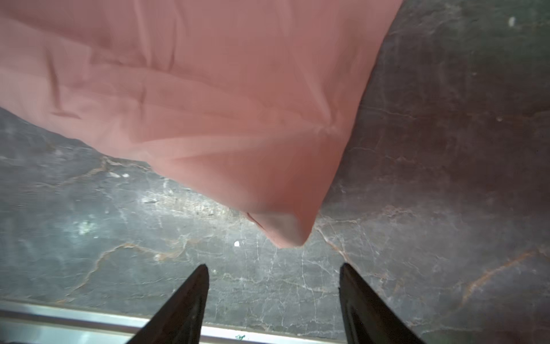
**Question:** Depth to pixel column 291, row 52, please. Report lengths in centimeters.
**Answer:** 14.1

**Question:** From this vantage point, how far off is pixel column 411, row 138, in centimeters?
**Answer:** 15.4

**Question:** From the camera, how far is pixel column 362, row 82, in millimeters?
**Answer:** 146

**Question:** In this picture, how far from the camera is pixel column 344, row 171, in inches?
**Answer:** 6.2

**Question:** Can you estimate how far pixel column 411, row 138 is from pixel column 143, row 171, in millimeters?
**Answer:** 213

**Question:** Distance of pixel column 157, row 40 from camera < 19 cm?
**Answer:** Yes

